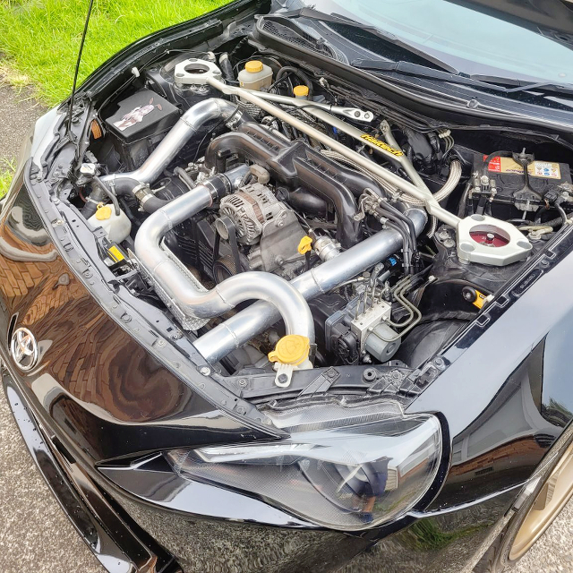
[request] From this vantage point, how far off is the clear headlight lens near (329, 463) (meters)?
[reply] around 1.509 m
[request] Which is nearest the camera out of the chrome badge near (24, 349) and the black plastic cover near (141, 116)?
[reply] the chrome badge
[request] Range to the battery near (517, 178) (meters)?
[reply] around 2.010 m
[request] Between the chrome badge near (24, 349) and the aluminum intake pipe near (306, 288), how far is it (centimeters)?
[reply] around 62.0 cm
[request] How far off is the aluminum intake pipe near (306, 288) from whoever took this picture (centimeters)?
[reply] around 180.5 cm
